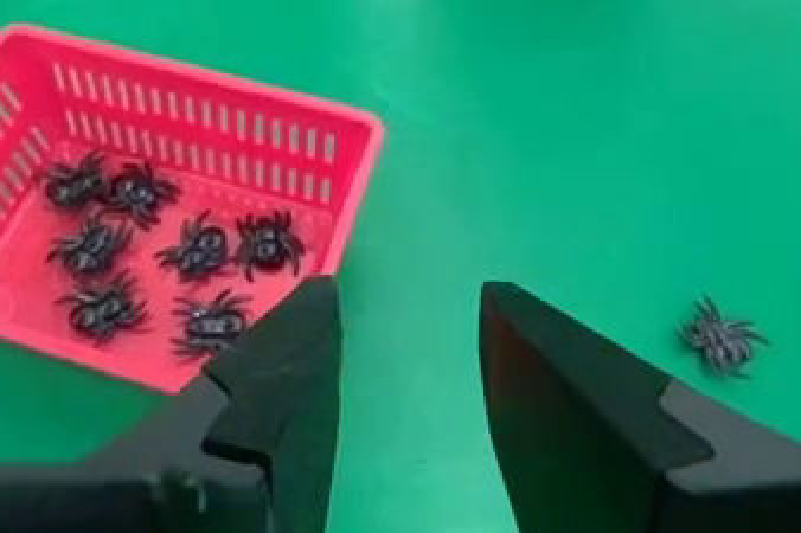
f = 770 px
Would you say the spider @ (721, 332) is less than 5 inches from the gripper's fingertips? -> no
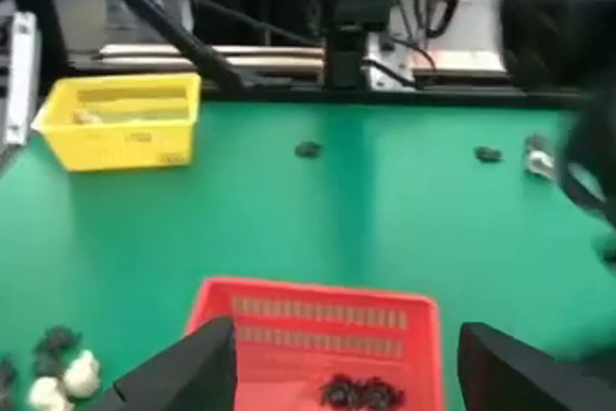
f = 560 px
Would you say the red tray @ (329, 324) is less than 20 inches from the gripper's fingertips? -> yes
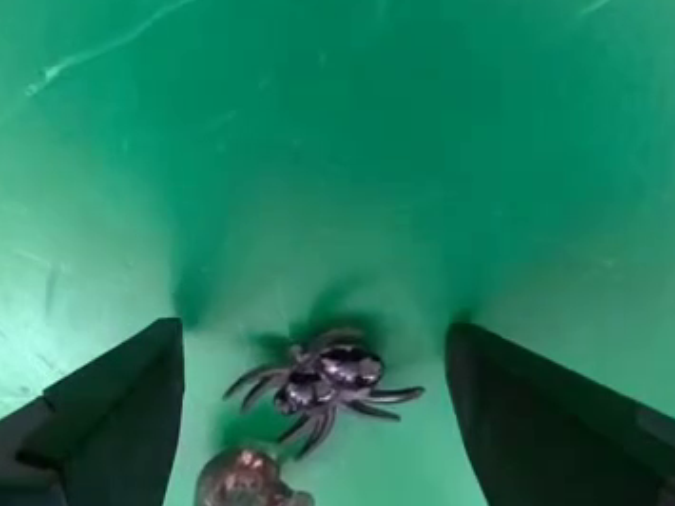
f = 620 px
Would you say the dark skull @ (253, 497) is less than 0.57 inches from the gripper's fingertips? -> no
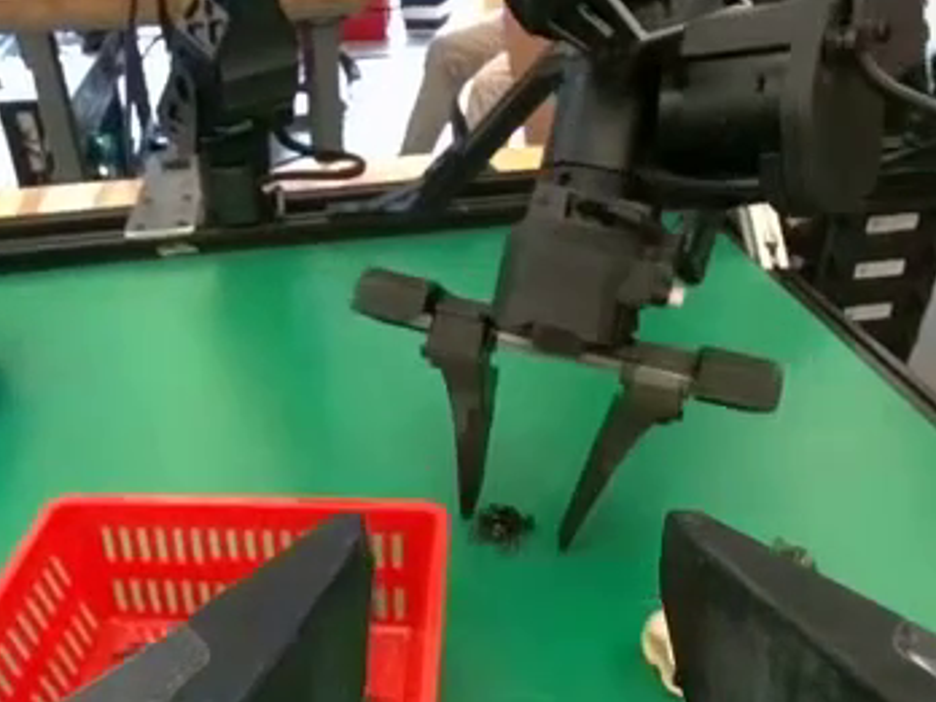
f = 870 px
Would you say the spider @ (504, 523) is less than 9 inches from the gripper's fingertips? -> no
